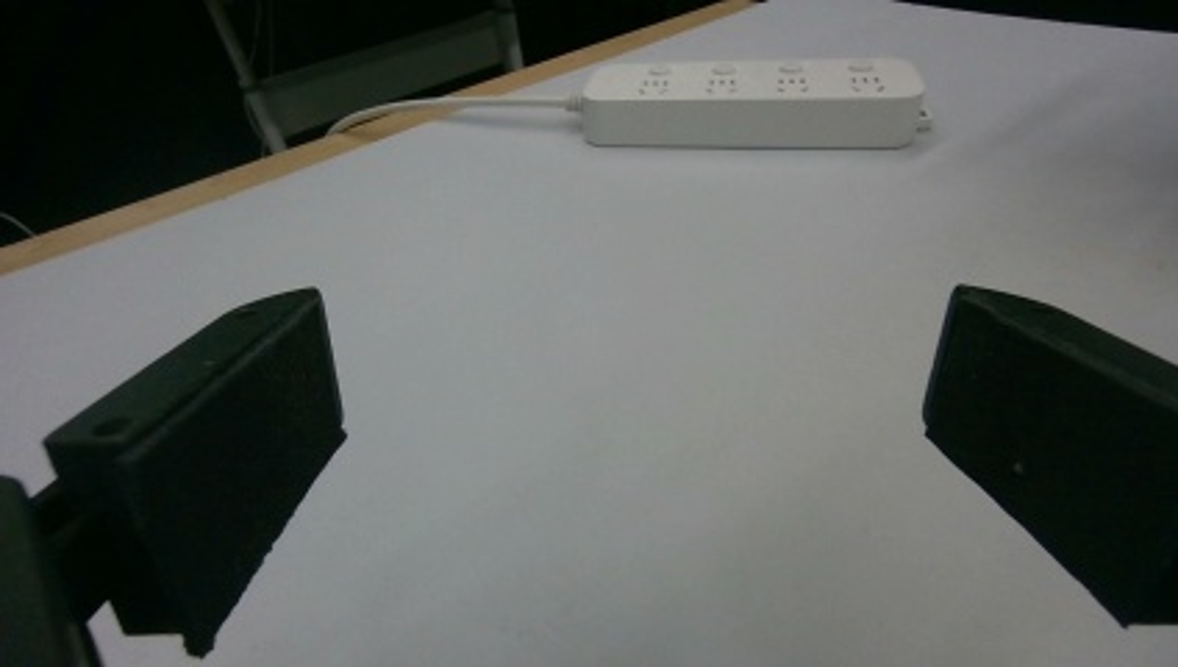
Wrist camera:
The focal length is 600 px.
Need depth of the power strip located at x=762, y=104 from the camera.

Around 35.0 centimetres.

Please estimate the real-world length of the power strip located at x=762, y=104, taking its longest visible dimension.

My estimate is 19.5 centimetres.

